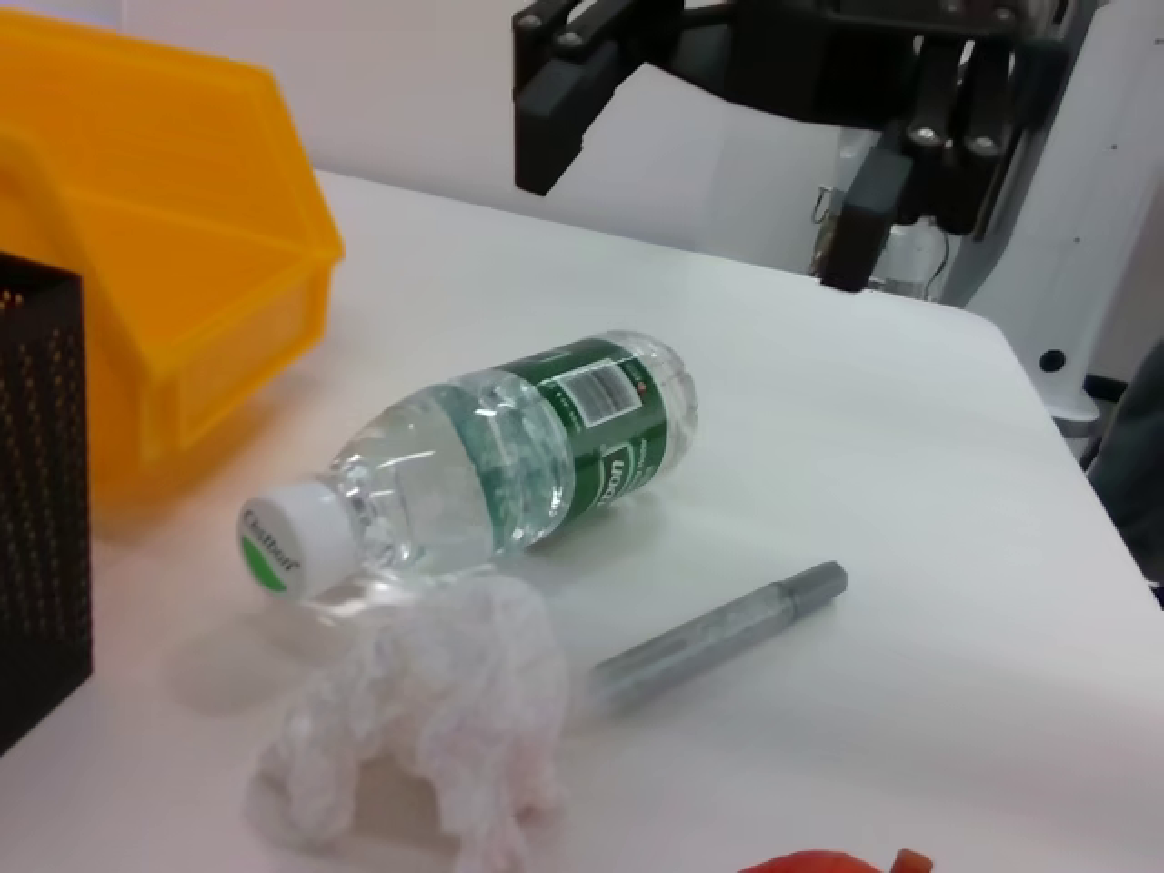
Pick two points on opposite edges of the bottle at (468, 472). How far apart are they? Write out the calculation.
True span: about 5.5 cm
Opposite edges: (439, 383), (496, 554)
Span in the image = sqrt((496 - 439)^2 + (554 - 383)^2) = 180 px
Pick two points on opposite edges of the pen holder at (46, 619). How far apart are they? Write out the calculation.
True span: about 11.0 cm
Opposite edges: (45, 268), (45, 715)
Span in the image = 715 - 268 = 447 px
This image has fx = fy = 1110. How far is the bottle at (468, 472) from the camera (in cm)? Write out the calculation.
Depth = focal length * true span / span in the image = 1110 * 5.5 / 180 = 33.9 cm
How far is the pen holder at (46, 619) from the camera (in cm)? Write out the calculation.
Depth = focal length * true span / span in the image = 1110 * 11.0 / 447 = 27.3 cm
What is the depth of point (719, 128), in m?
0.725
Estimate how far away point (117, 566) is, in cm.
33.2
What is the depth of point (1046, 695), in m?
0.360
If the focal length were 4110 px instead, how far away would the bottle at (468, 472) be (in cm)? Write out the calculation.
Depth = focal length * true span / span in the image = 4110 * 5.5 / 180 = 125.6 cm
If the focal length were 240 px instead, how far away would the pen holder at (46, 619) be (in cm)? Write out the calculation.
Depth = focal length * true span / span in the image = 240 * 11.0 / 447 = 5.9 cm
